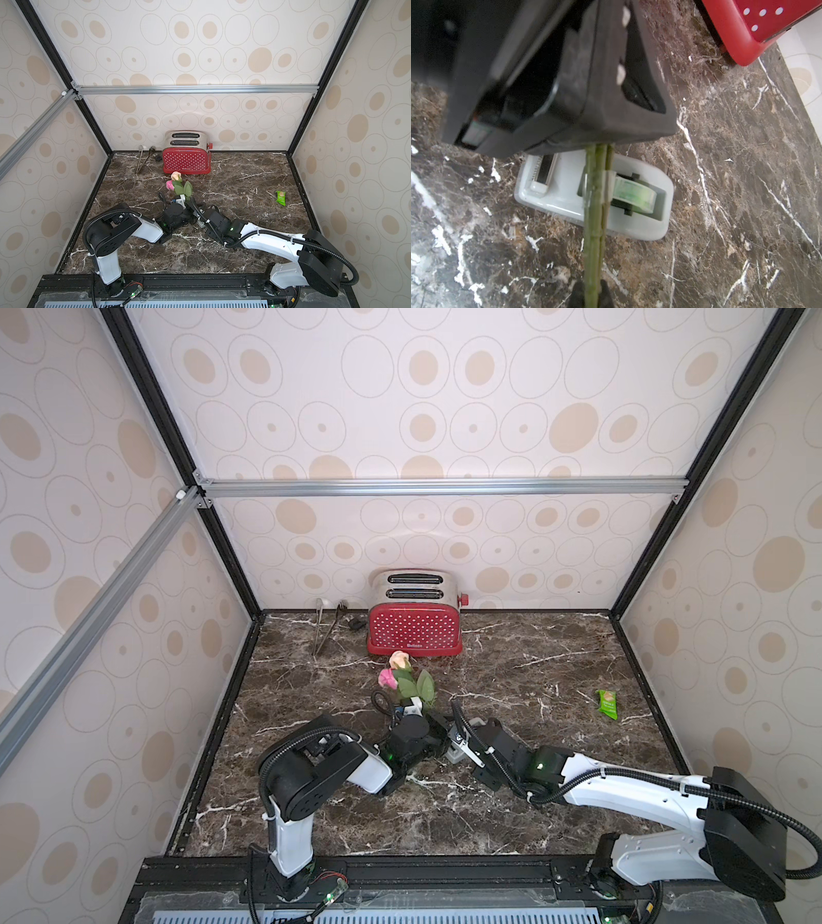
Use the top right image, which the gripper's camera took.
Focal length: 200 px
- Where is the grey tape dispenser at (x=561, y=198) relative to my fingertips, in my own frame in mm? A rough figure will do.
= left by 21, then up by 13, then forward by 56
